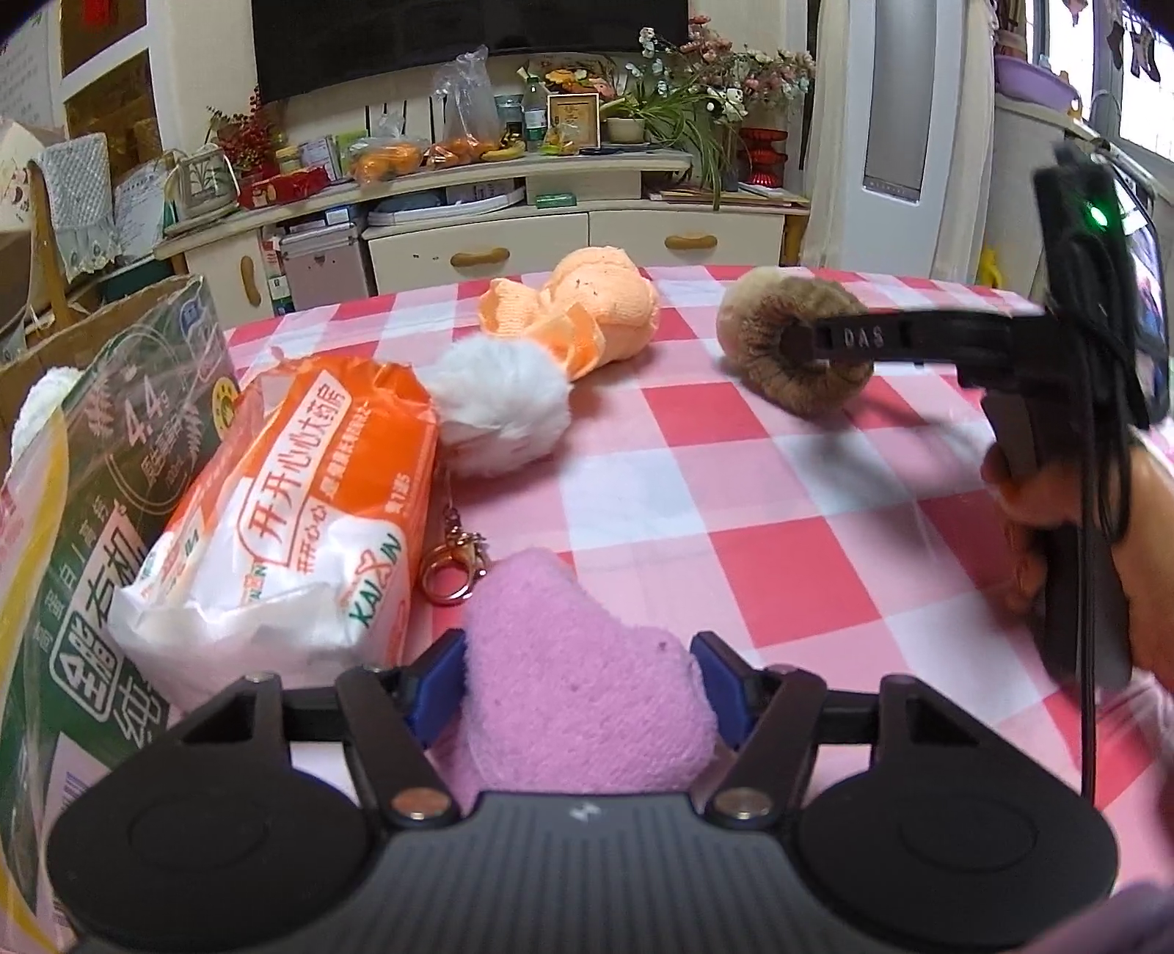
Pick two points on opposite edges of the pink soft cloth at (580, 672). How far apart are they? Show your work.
Actual size ≈ 5.2 cm
Endpoints: (467, 682), (695, 662)
Size in the image = √((695 - 467)² + (682 - 662)²) = 229 px
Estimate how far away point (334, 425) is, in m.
0.163
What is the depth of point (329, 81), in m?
0.995
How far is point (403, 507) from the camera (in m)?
0.156
